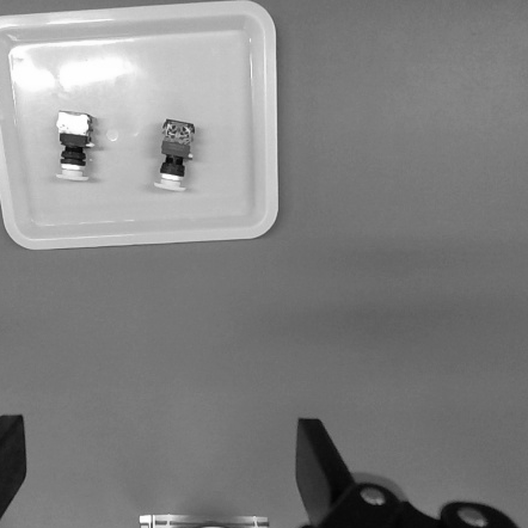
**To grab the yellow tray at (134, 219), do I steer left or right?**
left

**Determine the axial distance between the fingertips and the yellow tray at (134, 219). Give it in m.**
approximately 0.437 m

